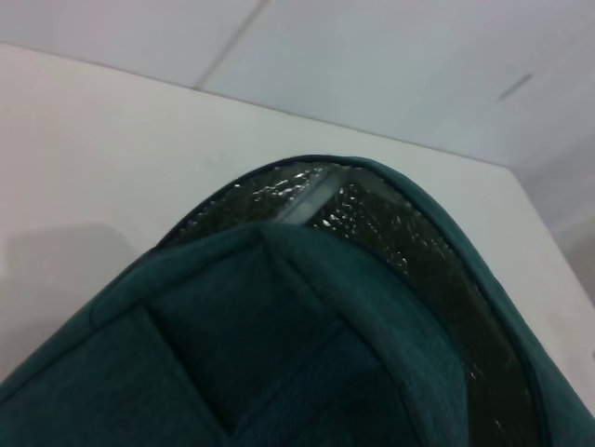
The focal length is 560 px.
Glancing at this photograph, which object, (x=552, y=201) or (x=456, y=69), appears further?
(x=552, y=201)

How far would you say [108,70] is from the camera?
16.65 inches

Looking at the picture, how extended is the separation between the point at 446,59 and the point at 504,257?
0.282 metres

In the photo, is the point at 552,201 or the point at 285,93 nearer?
the point at 285,93

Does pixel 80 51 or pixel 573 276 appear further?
pixel 573 276

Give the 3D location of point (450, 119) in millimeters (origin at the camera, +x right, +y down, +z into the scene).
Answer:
(188, -126, 674)

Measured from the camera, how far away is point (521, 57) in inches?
23.66

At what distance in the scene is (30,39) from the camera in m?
0.379

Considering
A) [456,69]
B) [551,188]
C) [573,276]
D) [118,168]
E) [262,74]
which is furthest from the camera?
[551,188]

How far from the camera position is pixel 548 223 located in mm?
1220

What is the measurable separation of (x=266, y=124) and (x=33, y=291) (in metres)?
0.283

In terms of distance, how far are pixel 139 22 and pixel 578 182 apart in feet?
2.960

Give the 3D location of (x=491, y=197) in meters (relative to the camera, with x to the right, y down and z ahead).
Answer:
(0.281, -0.040, 0.800)

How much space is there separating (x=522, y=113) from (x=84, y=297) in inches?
23.66

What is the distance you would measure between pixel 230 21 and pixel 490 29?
26.2 cm

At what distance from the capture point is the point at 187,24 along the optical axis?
1.362 ft

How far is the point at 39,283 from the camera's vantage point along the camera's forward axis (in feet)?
0.980

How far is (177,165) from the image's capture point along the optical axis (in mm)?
416

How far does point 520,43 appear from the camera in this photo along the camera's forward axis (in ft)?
1.892

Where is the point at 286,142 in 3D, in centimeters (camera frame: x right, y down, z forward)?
(-0.4, -7.9, 53.0)

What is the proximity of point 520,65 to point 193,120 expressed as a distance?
37.0cm

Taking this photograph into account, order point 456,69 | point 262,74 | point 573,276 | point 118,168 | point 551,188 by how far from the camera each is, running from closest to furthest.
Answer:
point 118,168, point 262,74, point 456,69, point 573,276, point 551,188

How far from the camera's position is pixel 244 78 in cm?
48.8
